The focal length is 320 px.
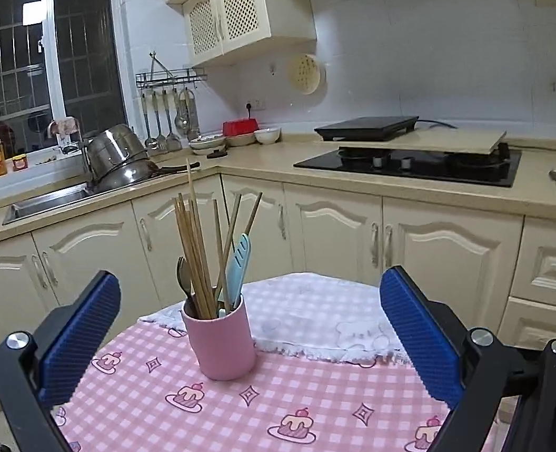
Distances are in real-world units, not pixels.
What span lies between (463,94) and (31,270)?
1807 millimetres

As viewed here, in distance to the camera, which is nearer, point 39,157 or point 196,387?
point 196,387

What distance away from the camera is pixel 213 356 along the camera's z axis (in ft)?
1.28

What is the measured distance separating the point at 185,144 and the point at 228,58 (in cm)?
59.2

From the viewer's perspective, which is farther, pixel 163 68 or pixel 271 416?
pixel 163 68

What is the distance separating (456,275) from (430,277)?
81 mm

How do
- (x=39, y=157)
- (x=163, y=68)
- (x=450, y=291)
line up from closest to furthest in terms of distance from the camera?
(x=450, y=291) → (x=39, y=157) → (x=163, y=68)

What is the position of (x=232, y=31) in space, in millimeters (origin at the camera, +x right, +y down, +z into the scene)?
(-217, -977, 1421)

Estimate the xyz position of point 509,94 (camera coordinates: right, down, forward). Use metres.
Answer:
(0.890, -0.448, 0.919)

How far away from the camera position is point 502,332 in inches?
28.05

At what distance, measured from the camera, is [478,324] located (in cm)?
76.5

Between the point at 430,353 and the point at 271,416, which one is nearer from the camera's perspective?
the point at 430,353

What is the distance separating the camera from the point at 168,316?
1.833ft

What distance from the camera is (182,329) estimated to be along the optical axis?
518 millimetres

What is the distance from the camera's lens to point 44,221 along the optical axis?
975 mm

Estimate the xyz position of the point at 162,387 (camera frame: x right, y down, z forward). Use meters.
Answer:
(-0.154, 0.233, 0.397)

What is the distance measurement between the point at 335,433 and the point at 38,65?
6.538ft

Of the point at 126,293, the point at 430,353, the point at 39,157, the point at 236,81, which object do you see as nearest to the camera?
the point at 430,353

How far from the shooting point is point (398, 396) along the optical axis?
0.34 m

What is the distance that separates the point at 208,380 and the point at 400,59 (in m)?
1.36

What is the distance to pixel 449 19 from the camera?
3.137 ft

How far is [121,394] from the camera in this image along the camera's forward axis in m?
0.38

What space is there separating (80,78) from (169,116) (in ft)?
1.98
